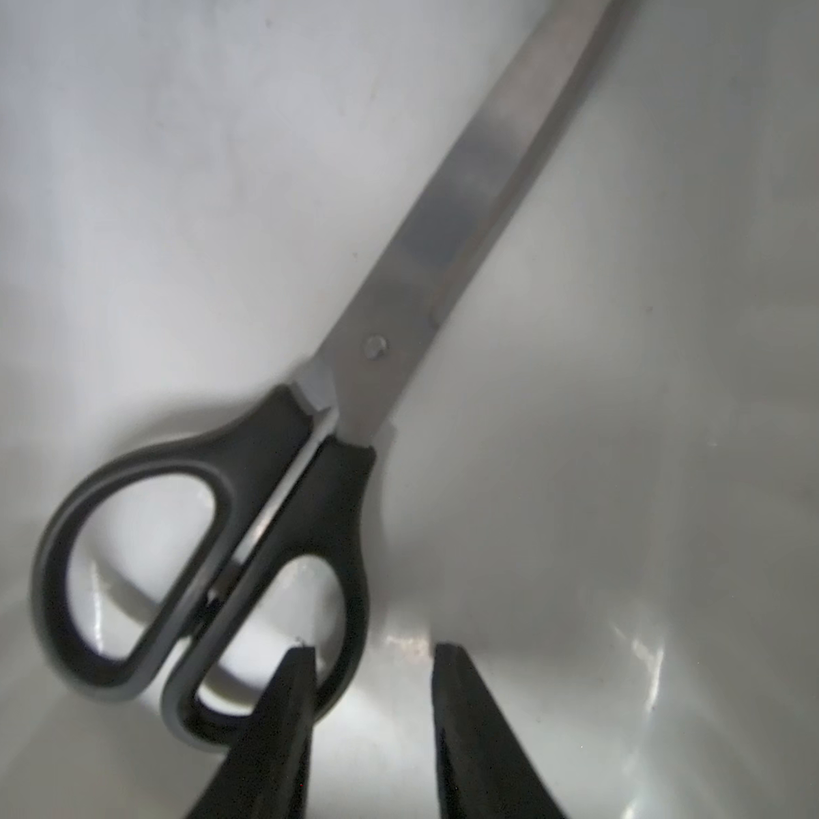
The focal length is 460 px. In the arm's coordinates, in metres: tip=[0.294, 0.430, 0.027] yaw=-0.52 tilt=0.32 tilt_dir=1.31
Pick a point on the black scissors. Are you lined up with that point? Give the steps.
Black scissors: pixel (286, 465)
Going straight down, the gripper lands at: (379, 635)
Offset right in the image ≈ -0.018 m
Offset up in the image ≈ 0.040 m
Image right, in the arm's axes = (cos(yaw), sin(yaw)) = (cos(-0.52), sin(-0.52)) = (0.868, -0.497)
Image up, in the arm's axes = (-sin(yaw), cos(yaw)) = (0.497, 0.868)
Move = offset right × image right + offset up × image up = -0.018 × (0.868, -0.497) + 0.040 × (0.497, 0.868) = (0.004, 0.044) m
New position = tip + move = (0.294, 0.430) + (0.004, 0.044) = (0.298, 0.474) m
Distance to move = √(0.004² + 0.044²) = 0.044 m
Lined up (within 0.02 m)? 0.044 ≥ 0.02, so no
